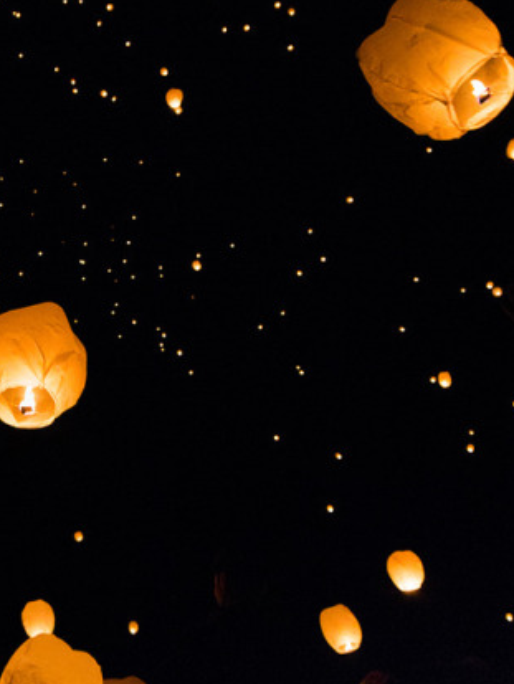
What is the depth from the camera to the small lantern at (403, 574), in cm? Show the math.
Edge pixels: (406, 549), (406, 594)
True size across the line of sight ≈ 22.3 cm
Apparent size = 594 - 549 = 45 px
Focal length ≈ 770 px
Distance = focal length × true size / apparent size = 770 × 22.3 / 45 = 381.6 cm
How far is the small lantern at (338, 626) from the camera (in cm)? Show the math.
Edge pixels: (329, 606), (352, 652)
True size across the line of sight ≈ 25.1 cm
Apparent size = √((352 - 329)² + (652 - 606)²) = 51 px
Distance = focal length × true size / apparent size = 770 × 25.1 / 51 = 379.0 cm
